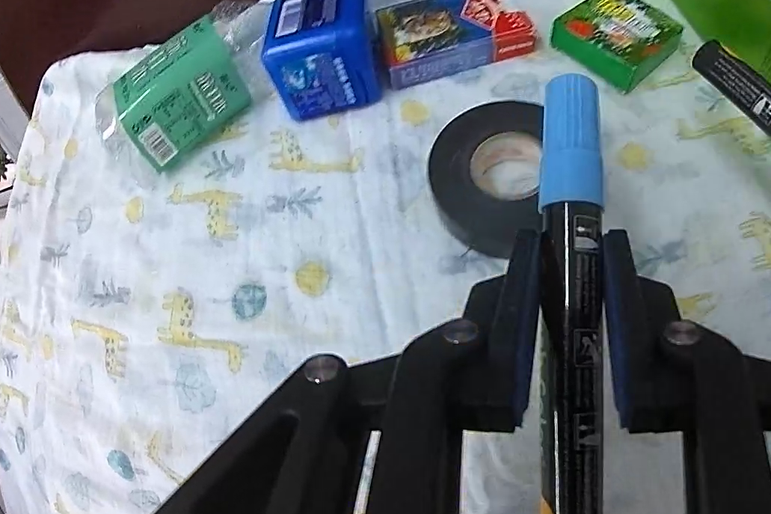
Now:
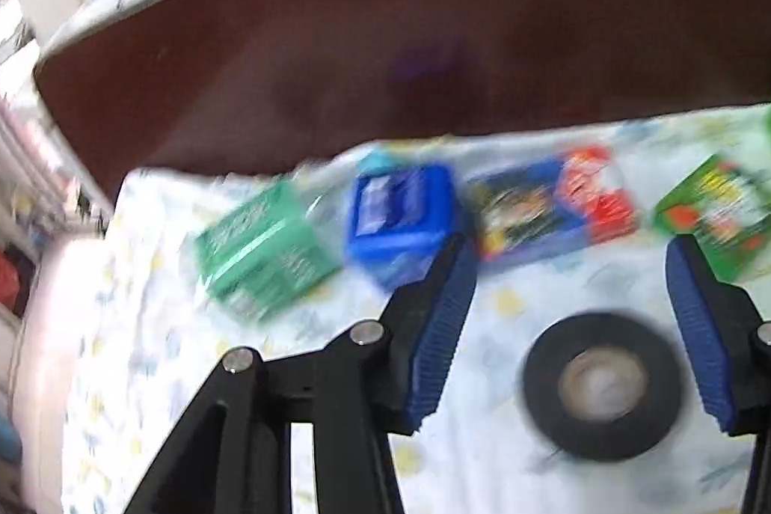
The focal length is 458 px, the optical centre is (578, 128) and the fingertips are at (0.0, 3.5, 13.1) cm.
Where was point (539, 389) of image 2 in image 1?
[447, 178]
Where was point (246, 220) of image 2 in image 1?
[163, 54]
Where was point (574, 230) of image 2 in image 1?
[478, 40]
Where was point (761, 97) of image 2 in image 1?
out of view
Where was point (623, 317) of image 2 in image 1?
[528, 104]
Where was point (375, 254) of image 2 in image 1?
[286, 59]
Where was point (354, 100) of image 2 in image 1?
out of view
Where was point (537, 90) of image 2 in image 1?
out of view
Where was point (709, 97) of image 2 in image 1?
out of view
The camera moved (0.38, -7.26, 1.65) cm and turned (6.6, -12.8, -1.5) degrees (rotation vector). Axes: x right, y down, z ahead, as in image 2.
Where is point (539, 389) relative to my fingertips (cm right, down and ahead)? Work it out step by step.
Same point in image 1: (447, 178)
Lens distortion: too large to triangulate
Depth ≈ 16.9 cm
Right of the camera ≈ -1.6 cm
Down from the camera ≈ 11.0 cm
From the fingertips = (right, down, depth) - fingertips = (-1.6, 11.0, 16.9) - (0.0, 3.5, 13.1) = (-1.6, 7.5, 3.8) cm
Between the fingers? no
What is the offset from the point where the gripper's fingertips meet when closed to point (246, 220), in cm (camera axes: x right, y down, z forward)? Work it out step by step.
Same point in image 1: (163, 54)
Lens distortion: too large to triangulate
Depth ≈ 19.8 cm
Right of the camera ≈ -18.1 cm
Down from the camera ≈ 5.0 cm
From the fingertips = (right, down, depth) - fingertips = (-18.1, 5.0, 19.8) - (0.0, 3.5, 13.1) = (-18.1, 1.5, 6.7) cm
Between the fingers? no
